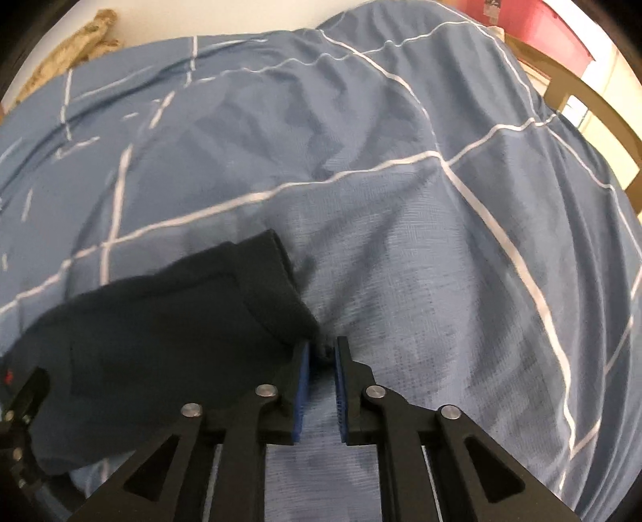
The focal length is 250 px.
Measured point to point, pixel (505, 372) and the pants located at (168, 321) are 0.202 meters apart.
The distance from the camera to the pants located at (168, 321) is 0.125 meters.
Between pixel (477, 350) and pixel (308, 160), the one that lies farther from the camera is pixel (308, 160).
